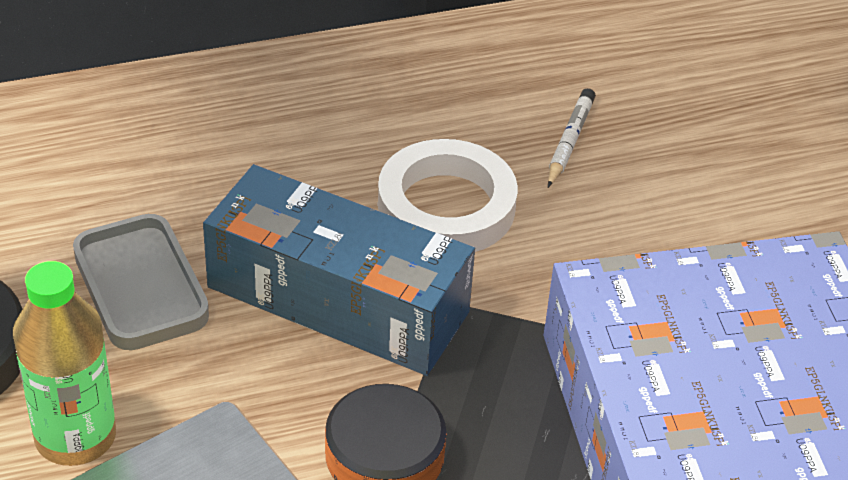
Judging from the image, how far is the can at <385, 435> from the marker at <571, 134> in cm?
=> Approximately 38 cm
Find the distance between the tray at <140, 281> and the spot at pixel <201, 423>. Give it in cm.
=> Approximately 16 cm
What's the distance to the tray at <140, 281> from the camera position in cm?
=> Approximately 129 cm
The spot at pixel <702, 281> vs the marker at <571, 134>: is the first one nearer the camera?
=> Yes
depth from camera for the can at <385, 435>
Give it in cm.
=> Approximately 115 cm
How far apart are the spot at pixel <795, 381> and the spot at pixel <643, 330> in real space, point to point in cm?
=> Approximately 11 cm
